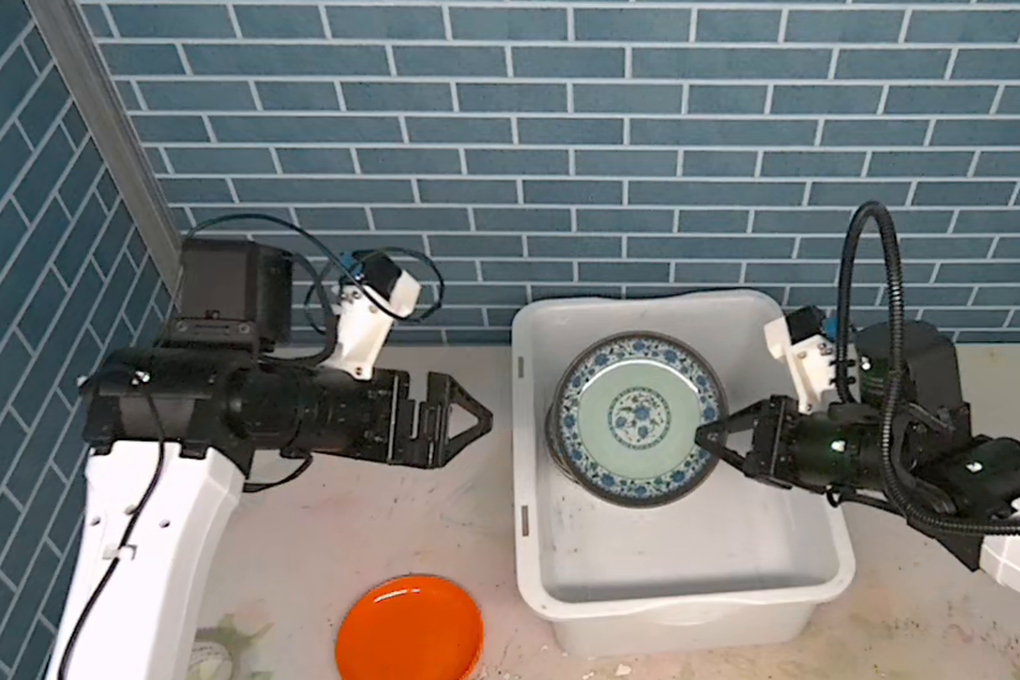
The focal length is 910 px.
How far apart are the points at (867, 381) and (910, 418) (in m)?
0.043
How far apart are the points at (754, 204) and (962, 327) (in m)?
0.375
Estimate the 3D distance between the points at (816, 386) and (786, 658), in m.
0.352
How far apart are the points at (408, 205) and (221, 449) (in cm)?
68.1
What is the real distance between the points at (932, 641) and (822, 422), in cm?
39.3
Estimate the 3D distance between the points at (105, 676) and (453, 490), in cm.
67.3
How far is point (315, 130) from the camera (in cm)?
102.3
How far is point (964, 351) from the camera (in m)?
1.256
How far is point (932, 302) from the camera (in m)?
1.220
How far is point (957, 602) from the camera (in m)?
0.995
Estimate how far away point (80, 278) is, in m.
0.960
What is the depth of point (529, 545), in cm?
86.9
